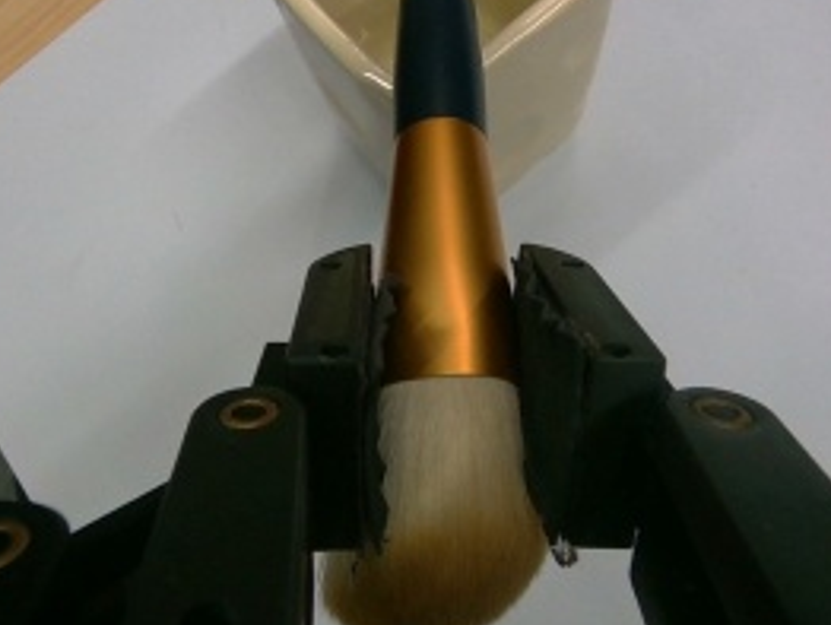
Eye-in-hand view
The physical width of the gold ferrule comes out to 1.8 centimetres.
The distance from the camera to the gold ferrule comes out to 9.9 centimetres.
